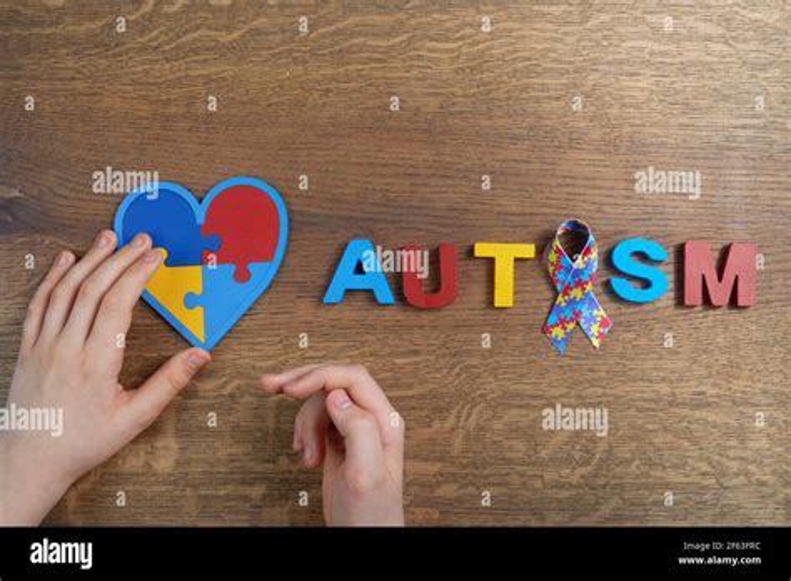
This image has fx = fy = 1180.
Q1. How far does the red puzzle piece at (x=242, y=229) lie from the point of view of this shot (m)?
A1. about 0.796 metres

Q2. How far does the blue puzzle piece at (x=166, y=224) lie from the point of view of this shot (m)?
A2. about 0.794 metres

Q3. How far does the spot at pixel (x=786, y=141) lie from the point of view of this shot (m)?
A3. about 0.825 metres

